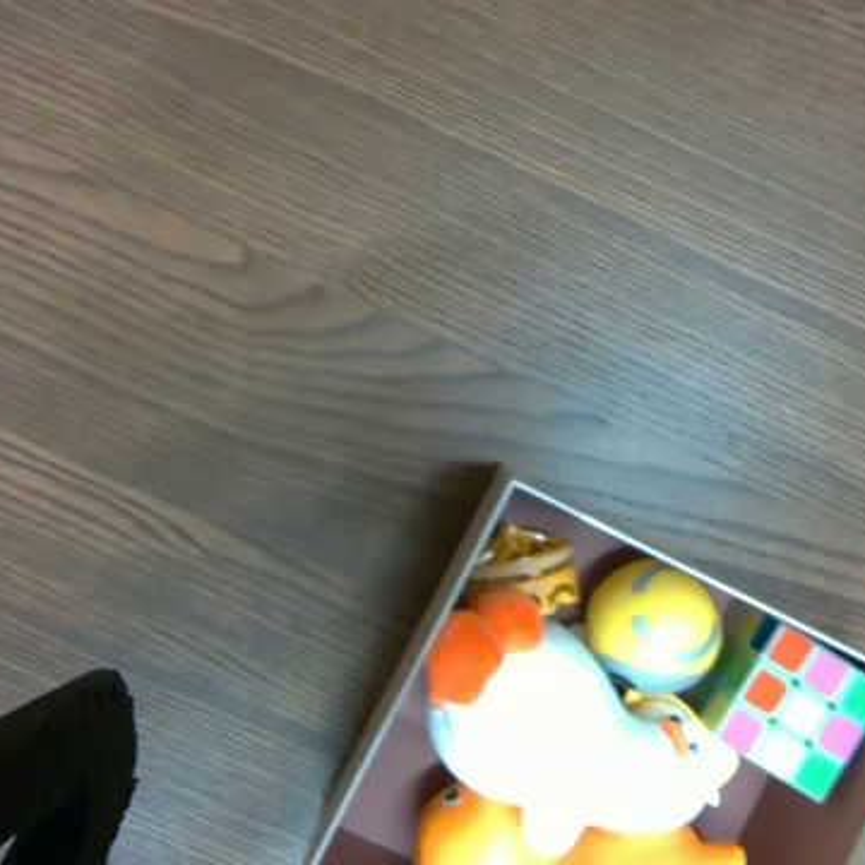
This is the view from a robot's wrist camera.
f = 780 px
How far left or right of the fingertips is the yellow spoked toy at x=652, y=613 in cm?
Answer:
5.5 cm to the right
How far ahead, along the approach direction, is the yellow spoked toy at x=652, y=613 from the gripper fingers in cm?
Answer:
18.6 cm
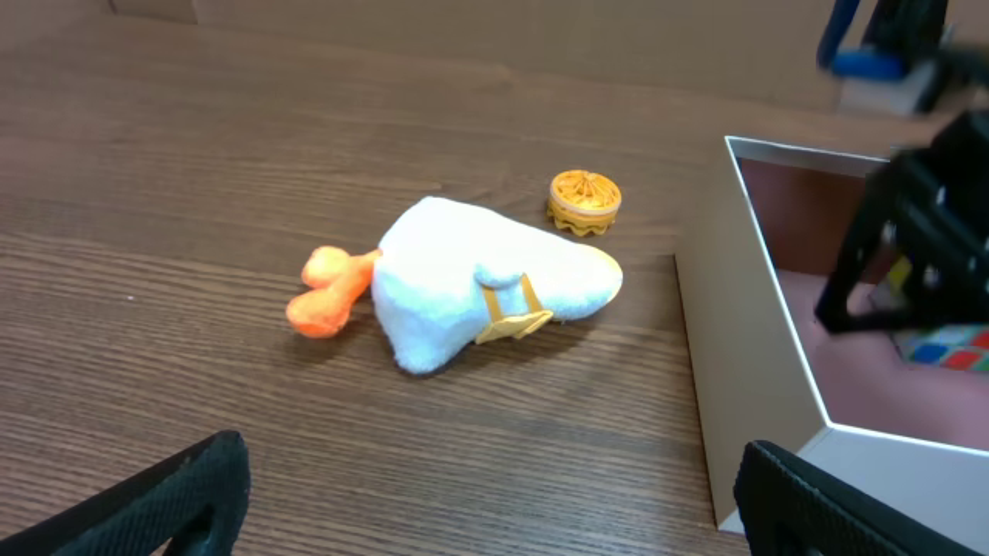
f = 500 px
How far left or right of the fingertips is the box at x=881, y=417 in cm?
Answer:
20.7 cm to the right
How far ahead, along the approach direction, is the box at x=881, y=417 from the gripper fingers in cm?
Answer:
13.7 cm
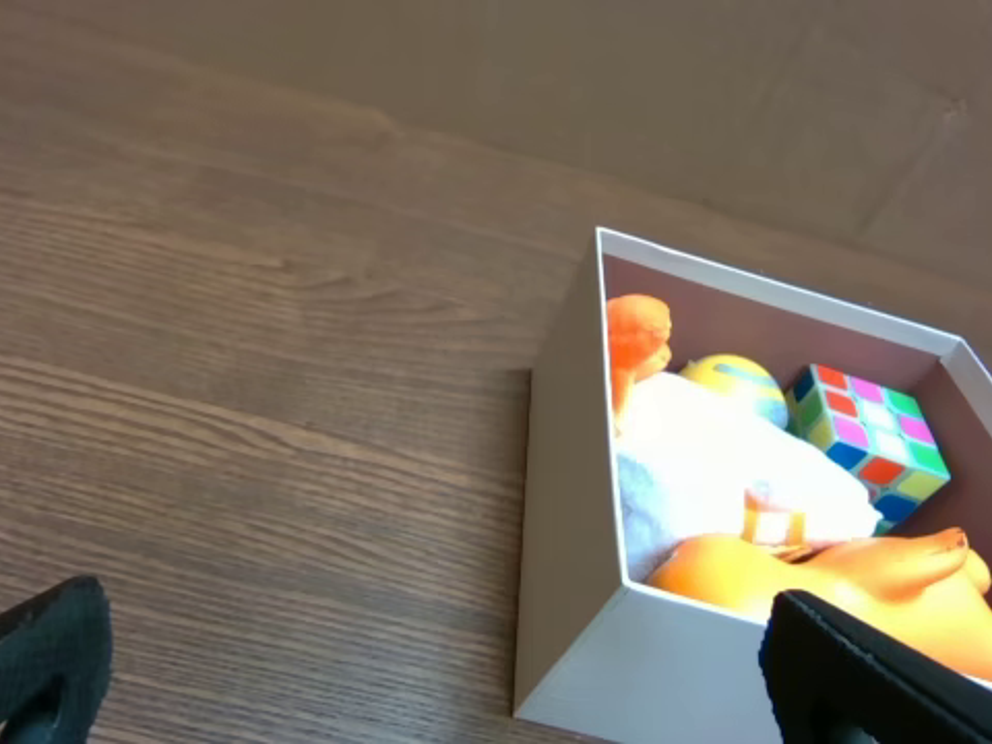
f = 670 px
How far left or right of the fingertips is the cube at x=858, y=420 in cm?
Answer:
19.7 cm to the right
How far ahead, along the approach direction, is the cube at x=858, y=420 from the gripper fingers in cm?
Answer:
20.3 cm
